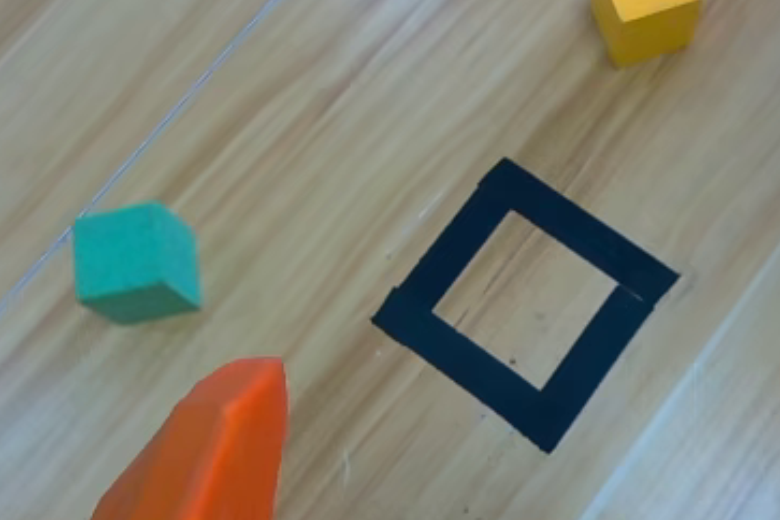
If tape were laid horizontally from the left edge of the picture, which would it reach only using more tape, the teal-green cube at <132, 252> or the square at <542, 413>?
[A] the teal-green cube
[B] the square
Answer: [B]
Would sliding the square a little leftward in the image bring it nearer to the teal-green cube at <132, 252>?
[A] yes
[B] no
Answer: [A]
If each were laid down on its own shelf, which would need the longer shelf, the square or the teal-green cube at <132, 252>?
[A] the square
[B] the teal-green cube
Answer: [A]
